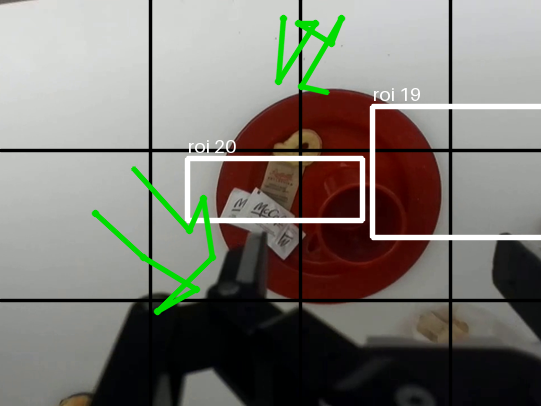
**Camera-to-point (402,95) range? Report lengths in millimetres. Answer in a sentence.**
From the viewpoint of this photo, point (402,95) is 450 mm away.

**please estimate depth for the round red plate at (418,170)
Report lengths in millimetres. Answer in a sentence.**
The distance from the camera to the round red plate at (418,170) comes out to 454 mm.

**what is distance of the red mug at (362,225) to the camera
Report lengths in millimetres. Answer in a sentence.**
The camera depth at the red mug at (362,225) is 485 mm.

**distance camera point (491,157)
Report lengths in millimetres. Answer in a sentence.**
Point (491,157) sits 465 mm from the camera.

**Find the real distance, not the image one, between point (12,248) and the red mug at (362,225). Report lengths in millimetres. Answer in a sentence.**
In the real scene, point (12,248) and the red mug at (362,225) are separated by 432 mm, point to point.

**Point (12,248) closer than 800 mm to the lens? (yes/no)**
Yes.

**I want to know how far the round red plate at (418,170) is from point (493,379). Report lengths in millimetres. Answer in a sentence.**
Taking depth into account, the round red plate at (418,170) and point (493,379) are 397 mm apart.

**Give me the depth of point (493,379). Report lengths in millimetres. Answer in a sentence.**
Along the camera's viewing axis, point (493,379) is 84 mm out.

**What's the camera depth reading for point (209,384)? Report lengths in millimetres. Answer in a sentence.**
In camera coordinates, point (209,384) has a depth of 584 mm.

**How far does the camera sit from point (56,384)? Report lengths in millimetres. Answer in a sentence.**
The depth of point (56,384) is 601 mm.

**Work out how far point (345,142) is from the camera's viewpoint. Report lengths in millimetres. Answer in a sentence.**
The estimated depth of point (345,142) from the camera is 463 mm.

